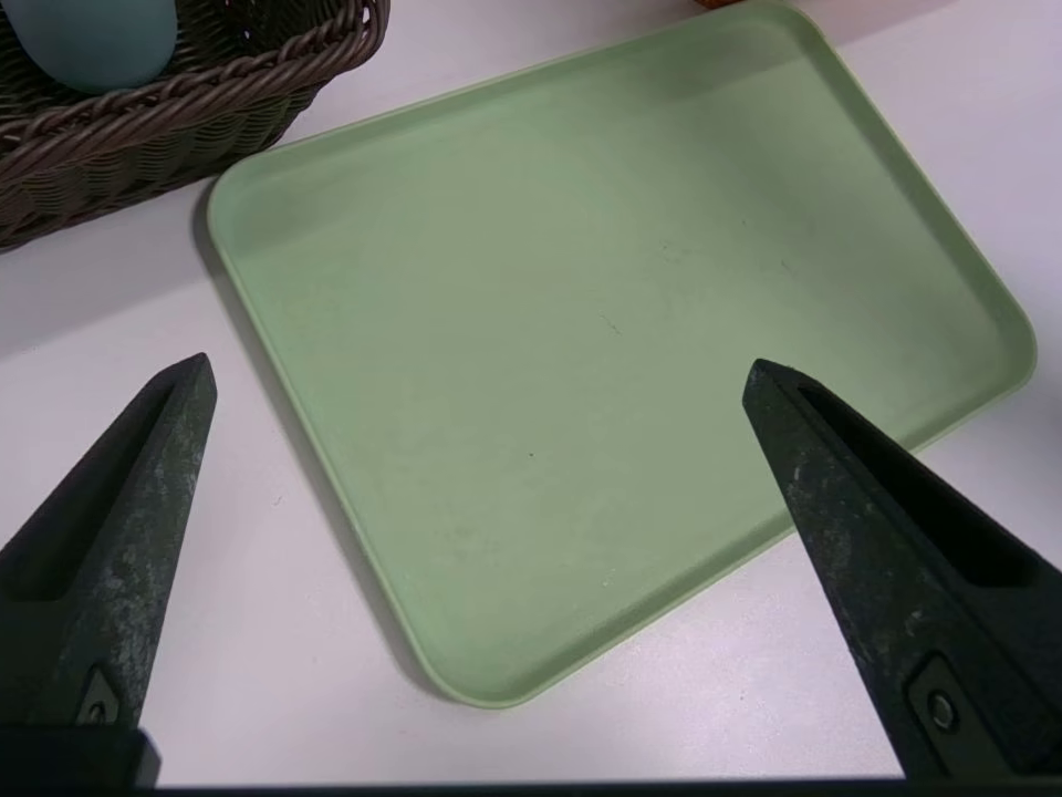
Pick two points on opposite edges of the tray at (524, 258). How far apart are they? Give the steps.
Actual size ~ 27.2 cm
Opposite edges: (515, 75), (754, 554)
Size in pixels = sqrt((754 - 515)**2 + (554 - 75)**2) = 535 px
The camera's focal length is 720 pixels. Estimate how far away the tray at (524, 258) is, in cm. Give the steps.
Distance = focal length * actual size / size in pixels = 720 * 27.2 / 535 = 36.6 cm
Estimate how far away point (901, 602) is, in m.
0.083
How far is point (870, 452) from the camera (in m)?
0.095
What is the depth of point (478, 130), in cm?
37.3
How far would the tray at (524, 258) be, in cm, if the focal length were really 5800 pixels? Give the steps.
Distance = focal length * actual size / size in pixels = 5800 * 27.2 / 535 = 294.9 cm
